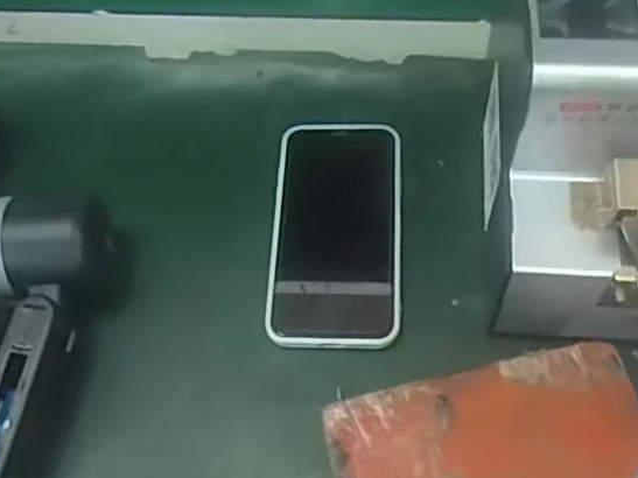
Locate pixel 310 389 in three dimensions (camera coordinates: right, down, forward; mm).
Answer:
(-4, 80, 389)

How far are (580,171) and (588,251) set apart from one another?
0.132 ft

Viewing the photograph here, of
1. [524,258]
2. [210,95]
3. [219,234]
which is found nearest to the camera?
[524,258]

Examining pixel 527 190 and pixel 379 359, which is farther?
pixel 379 359

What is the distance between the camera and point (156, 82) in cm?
50.1

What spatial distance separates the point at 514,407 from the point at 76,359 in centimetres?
23.2

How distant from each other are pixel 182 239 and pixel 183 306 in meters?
0.042

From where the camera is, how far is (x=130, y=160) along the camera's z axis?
473mm

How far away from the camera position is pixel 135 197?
0.454 meters

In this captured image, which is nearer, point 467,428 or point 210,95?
point 467,428

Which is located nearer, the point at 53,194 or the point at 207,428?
the point at 207,428

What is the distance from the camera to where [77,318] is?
41.0 centimetres

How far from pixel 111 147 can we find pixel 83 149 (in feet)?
0.062

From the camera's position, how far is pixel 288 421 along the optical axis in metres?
0.383

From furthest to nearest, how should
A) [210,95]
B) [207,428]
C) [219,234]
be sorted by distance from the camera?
1. [210,95]
2. [219,234]
3. [207,428]

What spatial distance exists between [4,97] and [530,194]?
356 millimetres

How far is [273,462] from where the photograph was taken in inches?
14.83

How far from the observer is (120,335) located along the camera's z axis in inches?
16.24

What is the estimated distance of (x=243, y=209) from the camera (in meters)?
0.443

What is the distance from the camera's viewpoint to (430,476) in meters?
0.326

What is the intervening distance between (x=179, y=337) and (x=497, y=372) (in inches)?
6.90

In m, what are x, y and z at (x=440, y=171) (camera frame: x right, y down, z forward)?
(0.075, -0.041, 0.452)

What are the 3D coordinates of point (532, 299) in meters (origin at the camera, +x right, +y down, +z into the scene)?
(0.109, 0.031, 0.373)
